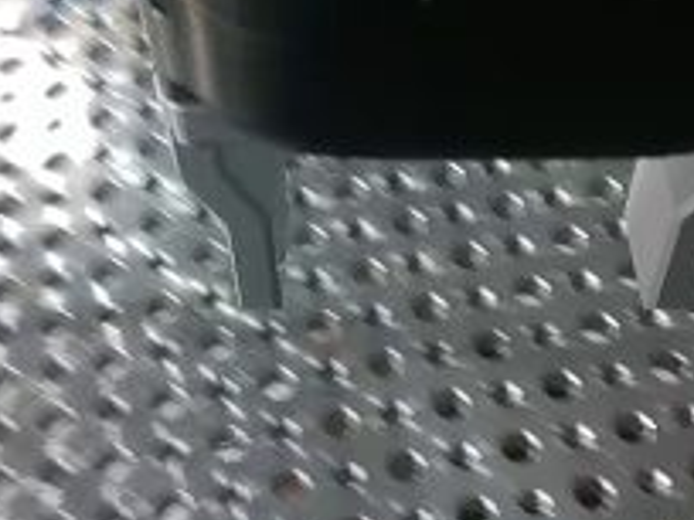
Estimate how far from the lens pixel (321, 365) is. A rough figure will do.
267 millimetres.
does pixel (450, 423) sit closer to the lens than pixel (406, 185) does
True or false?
True.
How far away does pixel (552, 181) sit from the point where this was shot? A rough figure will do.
292 millimetres.
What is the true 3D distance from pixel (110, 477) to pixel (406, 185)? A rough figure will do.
113 millimetres.
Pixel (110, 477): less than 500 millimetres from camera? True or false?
True.
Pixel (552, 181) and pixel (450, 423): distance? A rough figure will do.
80 millimetres.
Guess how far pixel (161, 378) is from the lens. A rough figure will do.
269 millimetres.
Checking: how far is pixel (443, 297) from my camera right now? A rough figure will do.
274 millimetres.
